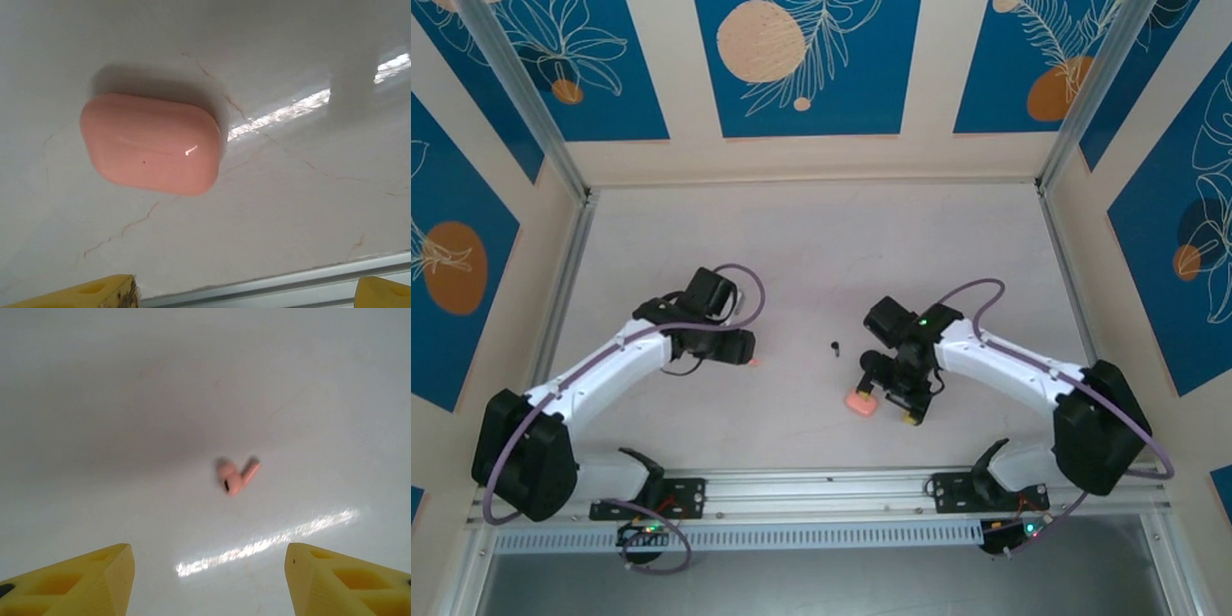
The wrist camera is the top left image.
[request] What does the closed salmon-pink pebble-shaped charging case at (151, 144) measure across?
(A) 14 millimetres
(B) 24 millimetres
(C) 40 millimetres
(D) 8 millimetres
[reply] C
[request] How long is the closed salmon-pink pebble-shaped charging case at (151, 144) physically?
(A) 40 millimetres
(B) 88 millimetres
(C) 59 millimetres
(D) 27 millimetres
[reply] C
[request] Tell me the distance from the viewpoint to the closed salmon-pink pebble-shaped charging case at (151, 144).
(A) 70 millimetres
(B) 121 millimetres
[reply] B
